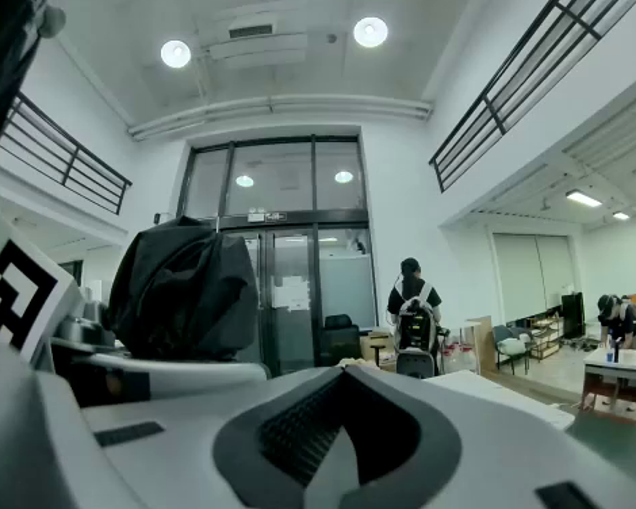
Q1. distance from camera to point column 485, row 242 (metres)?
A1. About 2.952 m.

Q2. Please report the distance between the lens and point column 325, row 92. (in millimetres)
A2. About 3224 mm.

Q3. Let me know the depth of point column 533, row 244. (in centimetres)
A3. About 310.7 cm.

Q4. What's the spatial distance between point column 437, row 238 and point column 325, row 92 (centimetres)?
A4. About 327.2 cm.

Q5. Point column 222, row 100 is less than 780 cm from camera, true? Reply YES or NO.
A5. YES.

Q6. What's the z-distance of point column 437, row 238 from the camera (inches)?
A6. About 117.1 in.

